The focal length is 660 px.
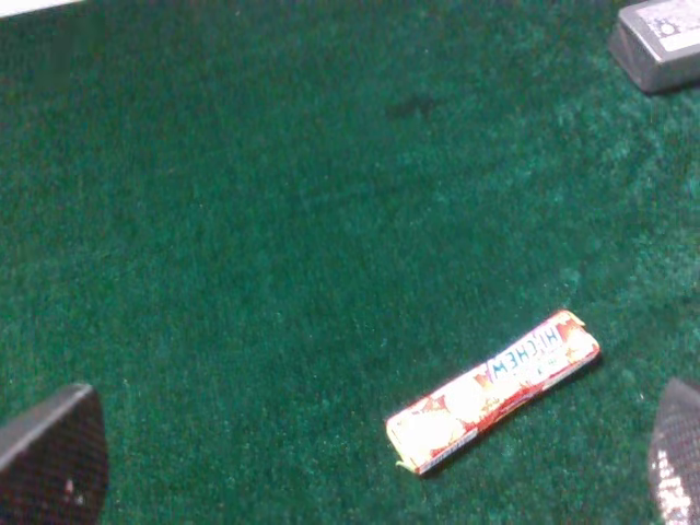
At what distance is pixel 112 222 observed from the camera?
45.0cm

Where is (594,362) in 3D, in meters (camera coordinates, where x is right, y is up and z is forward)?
(0.140, -0.059, 0.383)

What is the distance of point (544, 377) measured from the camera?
36.1 centimetres

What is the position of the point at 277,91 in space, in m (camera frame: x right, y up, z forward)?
(-0.056, 0.129, 0.515)

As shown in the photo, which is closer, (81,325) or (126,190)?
(81,325)

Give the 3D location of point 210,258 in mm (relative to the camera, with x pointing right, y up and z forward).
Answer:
(-90, 0, 431)

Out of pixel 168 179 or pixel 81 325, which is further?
pixel 168 179

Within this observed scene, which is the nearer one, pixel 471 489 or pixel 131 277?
pixel 471 489

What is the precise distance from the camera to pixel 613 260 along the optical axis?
16.63 inches

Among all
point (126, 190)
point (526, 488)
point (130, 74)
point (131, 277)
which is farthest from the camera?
point (130, 74)

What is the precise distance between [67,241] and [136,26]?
0.715 feet

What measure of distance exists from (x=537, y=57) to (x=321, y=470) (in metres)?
0.361

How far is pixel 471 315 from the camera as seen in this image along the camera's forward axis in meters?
0.402

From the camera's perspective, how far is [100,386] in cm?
38.4

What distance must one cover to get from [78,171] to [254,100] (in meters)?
0.138

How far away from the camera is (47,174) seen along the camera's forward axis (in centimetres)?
47.7

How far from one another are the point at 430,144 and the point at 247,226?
145 mm

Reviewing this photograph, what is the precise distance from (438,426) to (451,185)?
7.03 inches

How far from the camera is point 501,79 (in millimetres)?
515

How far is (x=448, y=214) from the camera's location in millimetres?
445

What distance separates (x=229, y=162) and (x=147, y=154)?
6.1cm

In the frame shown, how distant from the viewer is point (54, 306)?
1.362 ft

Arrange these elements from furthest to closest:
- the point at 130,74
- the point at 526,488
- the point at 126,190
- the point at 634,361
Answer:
the point at 130,74 > the point at 126,190 > the point at 634,361 > the point at 526,488
